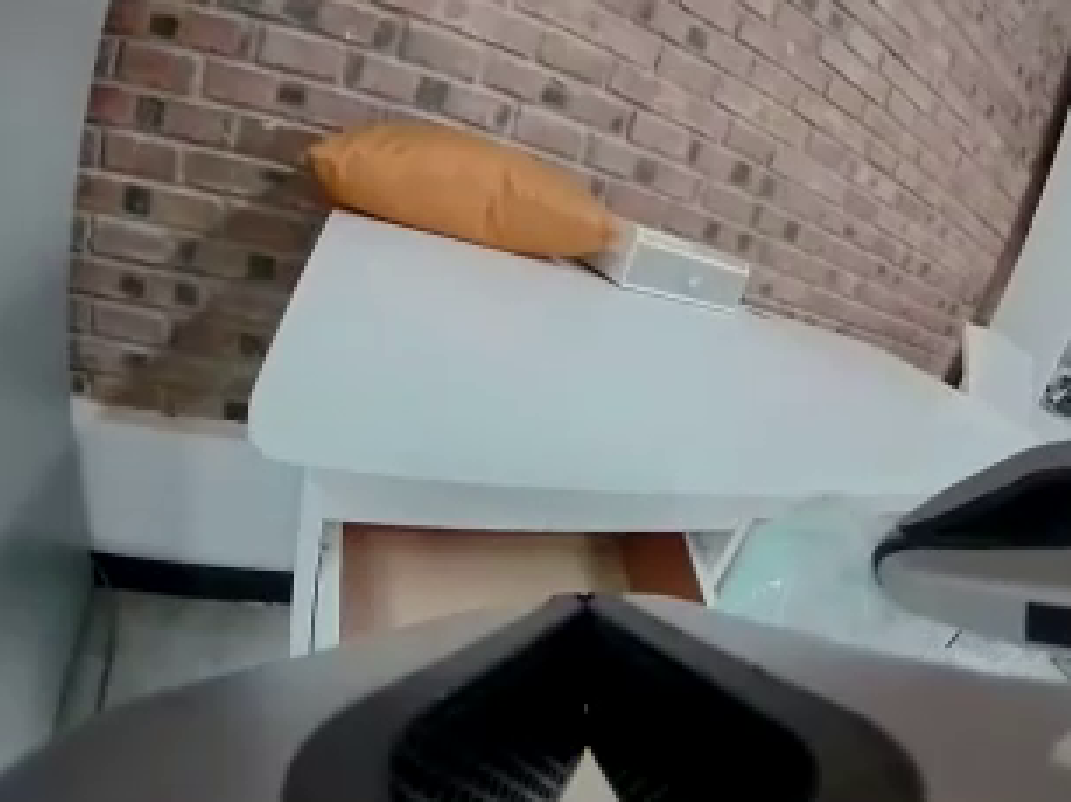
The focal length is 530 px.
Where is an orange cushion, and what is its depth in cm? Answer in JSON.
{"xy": [414, 173], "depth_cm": 56.5}
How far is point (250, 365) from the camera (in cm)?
73.1
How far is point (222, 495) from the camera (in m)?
0.75
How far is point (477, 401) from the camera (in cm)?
27.4
